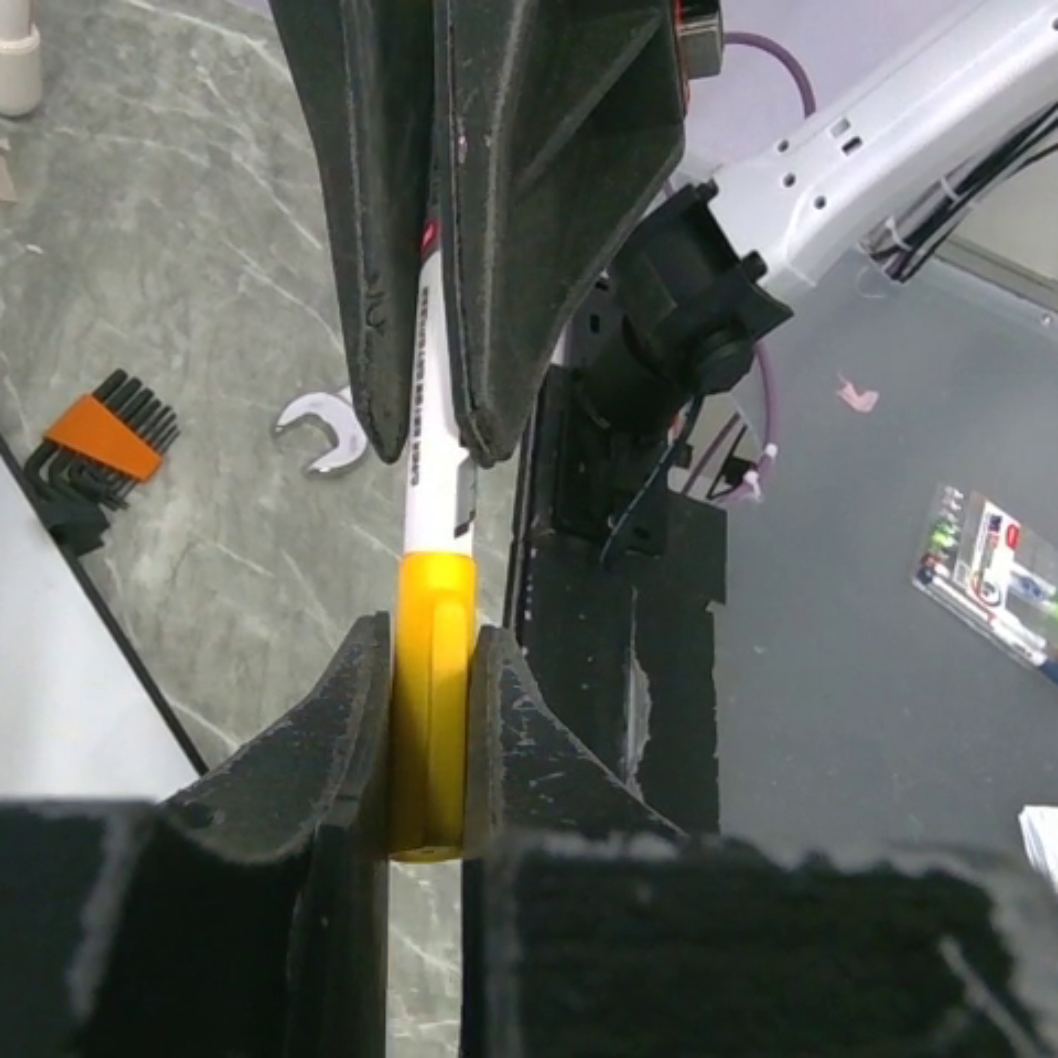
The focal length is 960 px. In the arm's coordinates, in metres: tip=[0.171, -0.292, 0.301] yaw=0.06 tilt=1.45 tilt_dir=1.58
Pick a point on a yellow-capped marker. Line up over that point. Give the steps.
Yellow-capped marker: at (437, 508)
Going straight down, the gripper lands at: (445, 646)
Gap right in the image ≈ -0.009 m
Gap up in the image ≈ 0.010 m
Image right, in the arm's axes = (cos(yaw), sin(yaw)) = (cos(0.06), sin(0.06)) = (0.998, 0.060)
Image up, in the arm's axes = (-sin(yaw), cos(yaw)) = (-0.060, 0.998)
Move = gap right × image right + gap up × image up = -0.009 × (0.998, 0.060) + 0.010 × (-0.060, 0.998) = (-0.010, 0.009) m
Target = tip + move = (0.171, -0.292) + (-0.010, 0.009) = (0.161, -0.283) m
Distance to move = √((-0.010)² + 0.009²) = 0.013 m
Lined up to begin with (within 0.02 m)? 0.013 < 0.02, so yes
